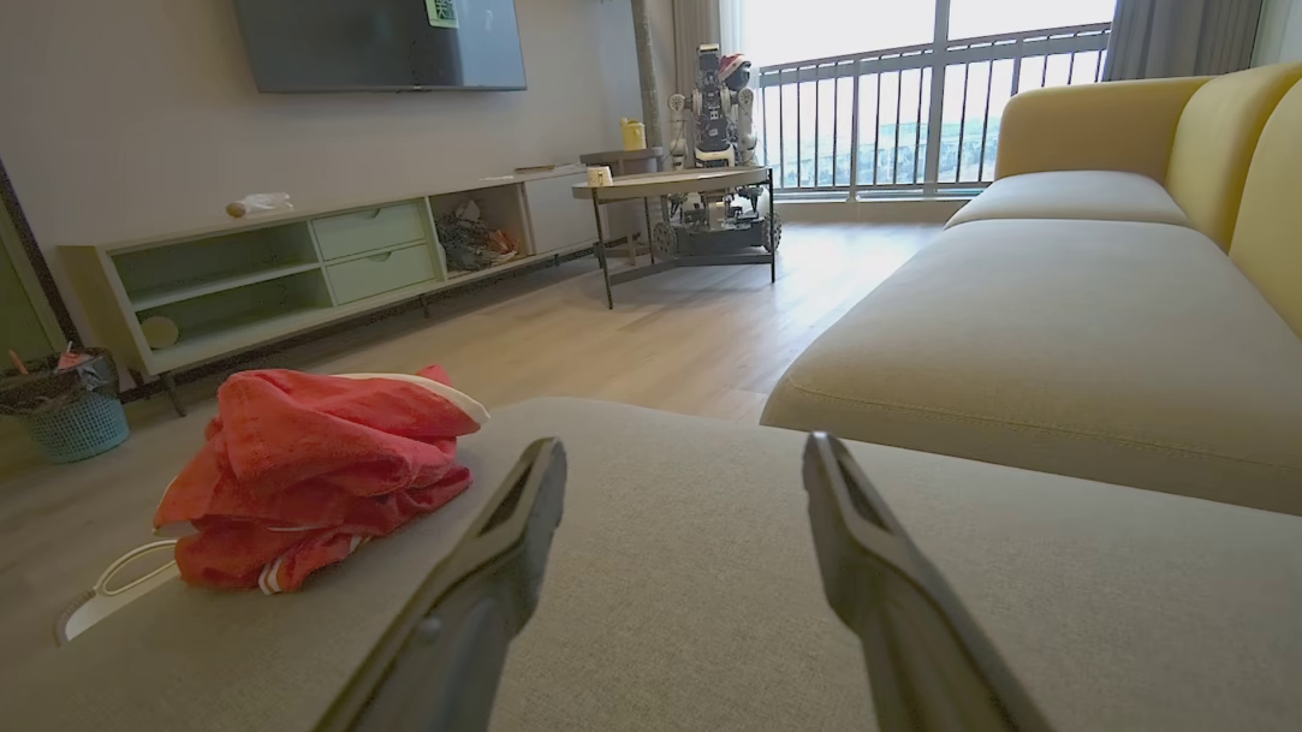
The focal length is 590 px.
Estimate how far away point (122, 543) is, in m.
1.155
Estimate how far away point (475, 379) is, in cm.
179.9
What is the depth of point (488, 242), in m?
2.672
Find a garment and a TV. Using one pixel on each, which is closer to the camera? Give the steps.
Garment: pixel (322, 464), depth ≈ 34.0 cm
TV: pixel (376, 10), depth ≈ 222.4 cm
Depths: 34.0 < 222.4
Closer: garment
